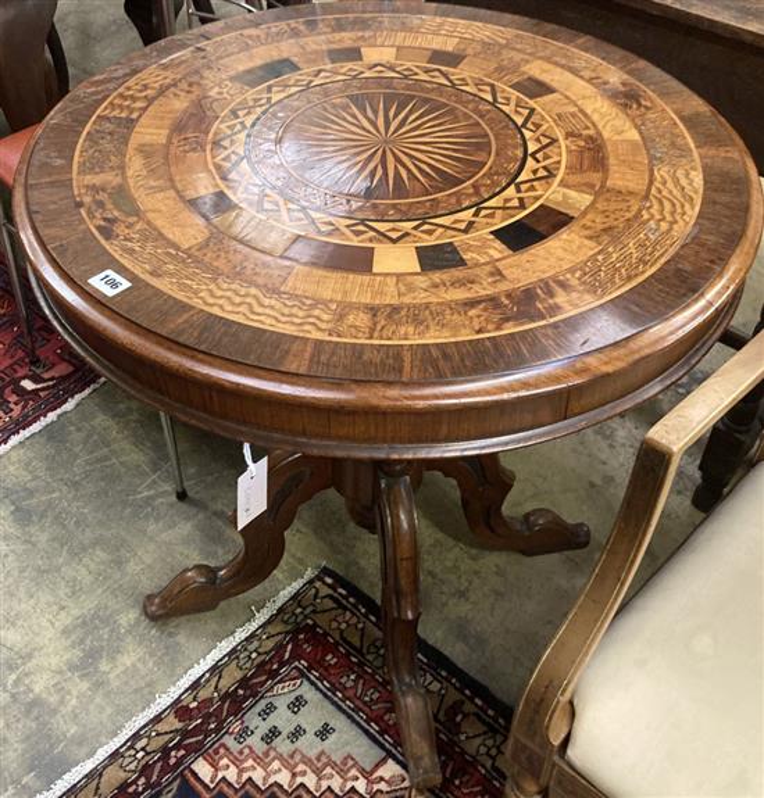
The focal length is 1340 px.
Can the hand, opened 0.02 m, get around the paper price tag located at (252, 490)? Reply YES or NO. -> NO
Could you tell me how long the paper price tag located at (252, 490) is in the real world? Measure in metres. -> 0.10 m
